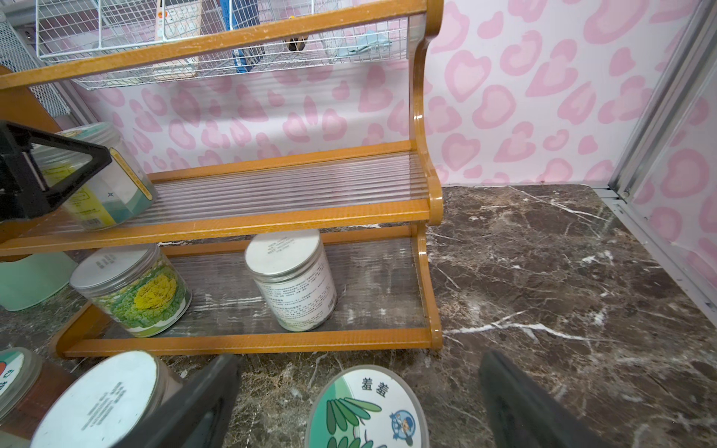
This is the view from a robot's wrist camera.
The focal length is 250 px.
Left or right: where is the cabbage-stickered container at (135, 295) relative to the jaws?
=> Left
How far does the TCP still need to travel forward to reach the level of the cabbage-stickered container at (135, 295) in centimetres?
=> 17.0cm
